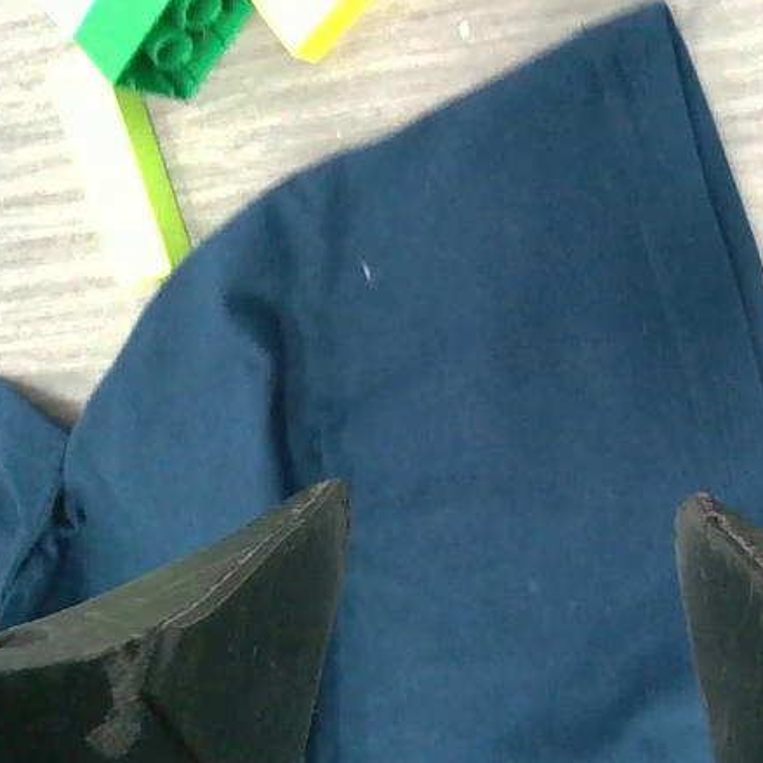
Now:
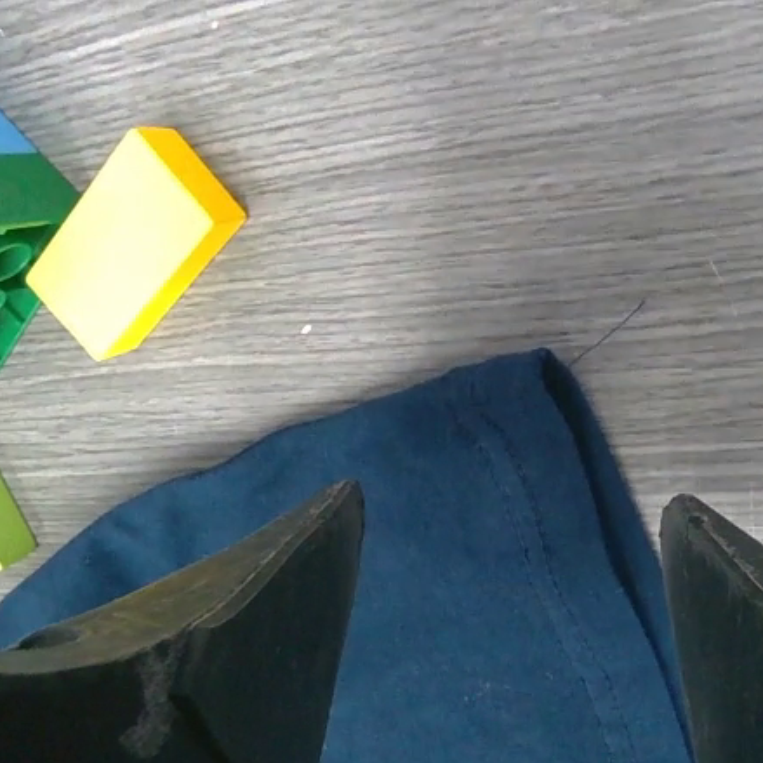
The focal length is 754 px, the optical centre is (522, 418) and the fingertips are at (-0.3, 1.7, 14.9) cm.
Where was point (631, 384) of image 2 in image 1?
[735, 46]
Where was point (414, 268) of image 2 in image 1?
out of view
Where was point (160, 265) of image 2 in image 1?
out of view
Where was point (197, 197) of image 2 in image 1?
out of view
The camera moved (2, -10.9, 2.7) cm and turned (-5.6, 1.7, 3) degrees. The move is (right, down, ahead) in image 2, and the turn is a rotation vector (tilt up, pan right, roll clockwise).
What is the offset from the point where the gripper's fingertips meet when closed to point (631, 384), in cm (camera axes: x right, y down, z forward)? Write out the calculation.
In image 1: (735, 46)
Lens distortion: small
With the camera's turn undone = (735, 46) rotated by (5.6, -1.7, -3) degrees = (700, -58)
Parallax in y = -58 - 384 = -442 px
Pixels from centre = -58 - 418 = -476 px
Depth = (focal length * move down - pixels from centre * move ahead) / parallax = (754 * (-10.9) - (-476) * 2.7) / (-442) = (-8218.6 - (-1285.2)) / (-442) = -6933.4 / (-442) = 15.7 cm
Right of the camera = (x - centre x) * depth / focal length = (631 - 522) * 15.7 / 754 = 2.3 cm
Down from the camera = (y - centre y) * depth / focal length = (384 - 418) * 15.7 / 754 = -0.7 cm
From the fingertips = (right, down, depth) - fingertips = (2.3, -0.7, 15.7) - (-0.3, 1.7, 14.9) = (2.6, -2.4, 0.8) cm
Would closing now pinch that exact spot? no
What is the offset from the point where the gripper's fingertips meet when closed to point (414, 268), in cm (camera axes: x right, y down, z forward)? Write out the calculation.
In image 1: out of view, so can't triangulate
Depth ~ 15.9 cm
Right of the camera = (x - centre x) * depth / focal length = (414 - 522) * 15.9 / 754 = -2.3 cm
Down from the camera = (y - centre y) * depth / focal length = (268 - 418) * 15.9 / 754 = -3.2 cm
From the fingertips = (right, down, depth) - fingertips = (-2.3, -3.2, 15.9) - (-0.3, 1.7, 14.9) = (-2.0, -4.9, 1.0) cm
Would closing now pinch that exact spot? no
